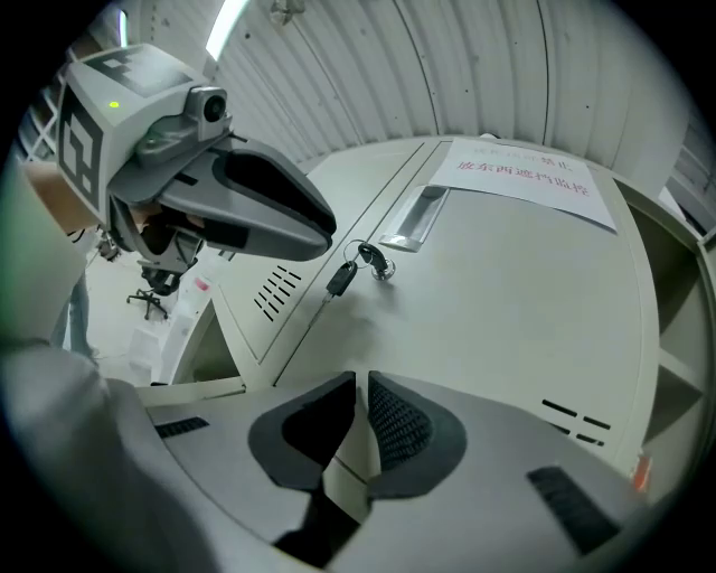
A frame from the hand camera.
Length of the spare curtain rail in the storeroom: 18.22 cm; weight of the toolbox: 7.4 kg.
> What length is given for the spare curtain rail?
The spare curtain rail's length is given as 18.22 cm.
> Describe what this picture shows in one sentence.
A fisheye view shows two grey grippers, one of them held up by a person, in front of a pale metal cabinet with keys in its lock and a paper sign with Chinese text on it.
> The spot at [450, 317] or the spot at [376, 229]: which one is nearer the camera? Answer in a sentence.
Between the spot at [450, 317] and the spot at [376, 229], the one more in the foreground is the spot at [450, 317].
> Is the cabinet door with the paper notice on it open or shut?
The cabinet door is shut.
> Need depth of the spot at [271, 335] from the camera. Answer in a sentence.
In this image, the depth of the spot at [271, 335] is roughly 164 mm.
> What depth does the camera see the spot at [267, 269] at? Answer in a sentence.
Along the camera's viewing axis, the spot at [267, 269] is 231 mm out.
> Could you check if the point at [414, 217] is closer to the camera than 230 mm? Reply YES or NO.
YES
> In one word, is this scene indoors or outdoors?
Indoors
